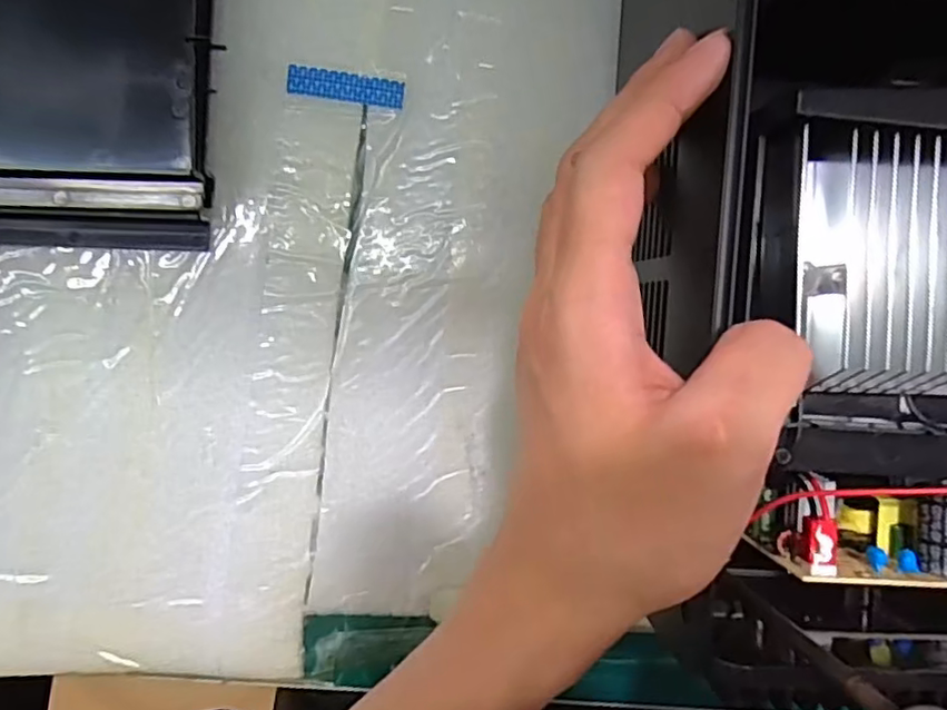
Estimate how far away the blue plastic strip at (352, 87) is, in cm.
28.0
